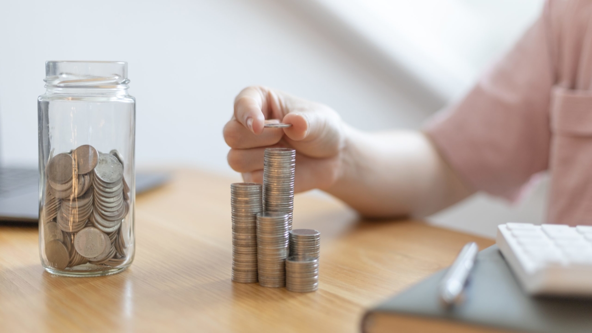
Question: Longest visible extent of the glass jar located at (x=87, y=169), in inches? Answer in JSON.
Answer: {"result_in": 6.4}

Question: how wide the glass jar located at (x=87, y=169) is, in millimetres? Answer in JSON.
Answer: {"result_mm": 72}

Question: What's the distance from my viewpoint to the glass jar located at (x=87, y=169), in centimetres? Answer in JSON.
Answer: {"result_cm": 60.1}

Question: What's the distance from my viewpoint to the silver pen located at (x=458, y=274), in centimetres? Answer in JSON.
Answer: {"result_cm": 52.5}

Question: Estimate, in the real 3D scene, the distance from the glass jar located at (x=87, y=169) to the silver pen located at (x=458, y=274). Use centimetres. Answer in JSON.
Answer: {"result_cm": 28.2}

